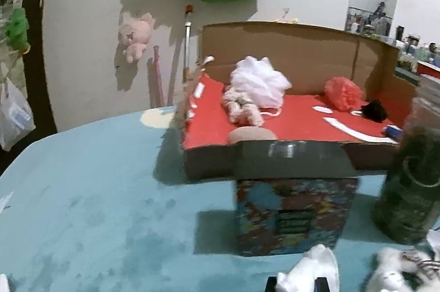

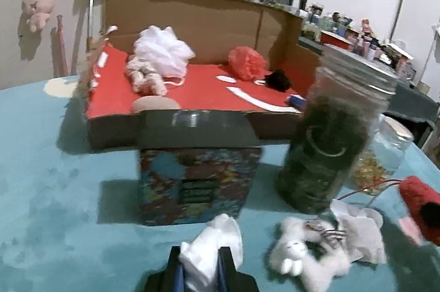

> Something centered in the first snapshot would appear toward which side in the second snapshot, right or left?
left
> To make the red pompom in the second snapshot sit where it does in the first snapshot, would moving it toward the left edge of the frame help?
no
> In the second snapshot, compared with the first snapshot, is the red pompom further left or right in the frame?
left
